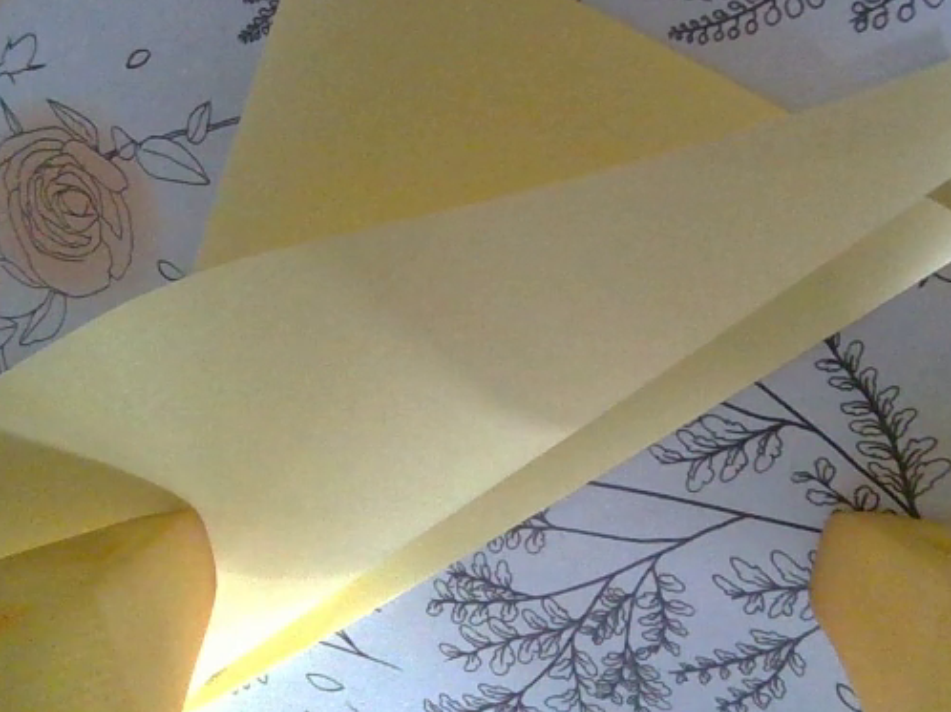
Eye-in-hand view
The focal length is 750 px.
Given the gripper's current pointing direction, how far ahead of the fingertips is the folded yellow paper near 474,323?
about 0.3 inches

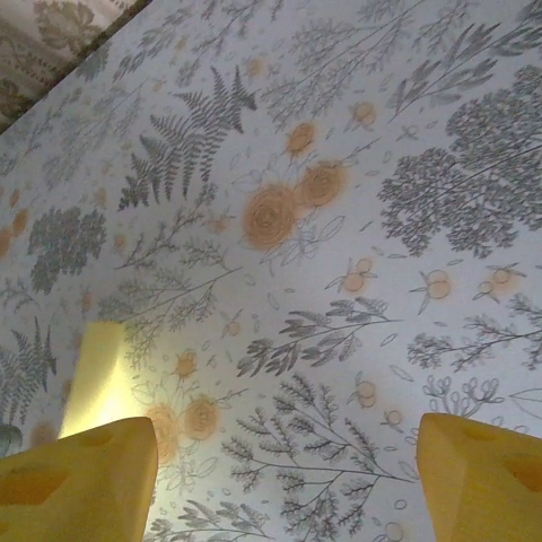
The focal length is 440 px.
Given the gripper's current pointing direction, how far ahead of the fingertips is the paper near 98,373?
about 8.8 inches

